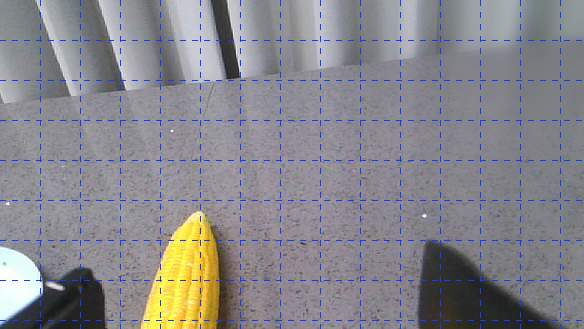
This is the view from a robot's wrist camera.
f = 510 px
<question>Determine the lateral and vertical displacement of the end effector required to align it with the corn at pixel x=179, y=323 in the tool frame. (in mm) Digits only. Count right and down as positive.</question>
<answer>(-51, 133)</answer>
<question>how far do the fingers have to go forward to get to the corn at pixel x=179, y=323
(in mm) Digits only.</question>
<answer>162</answer>
